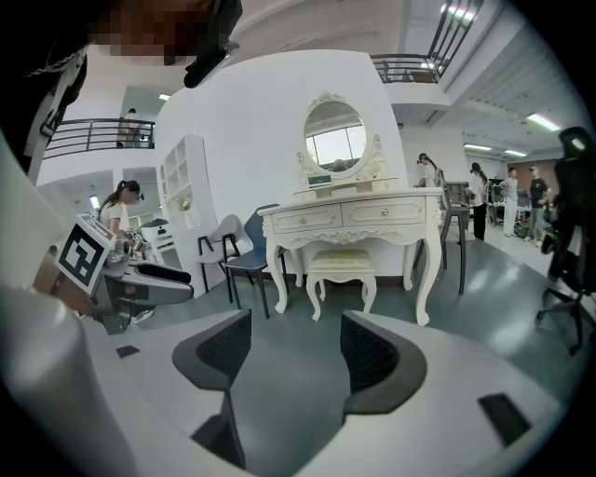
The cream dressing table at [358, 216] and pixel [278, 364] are 82.9 cm apart.
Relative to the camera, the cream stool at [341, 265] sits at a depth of 68.5 cm.
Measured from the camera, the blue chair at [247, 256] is 109.8 cm away.
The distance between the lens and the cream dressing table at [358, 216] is 61.3 cm.
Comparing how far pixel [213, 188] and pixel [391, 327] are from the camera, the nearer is pixel [391, 327].
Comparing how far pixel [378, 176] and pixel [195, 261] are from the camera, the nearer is pixel [378, 176].
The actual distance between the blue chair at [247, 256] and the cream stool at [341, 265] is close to 74.9 cm.
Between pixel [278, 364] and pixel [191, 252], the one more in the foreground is pixel [278, 364].
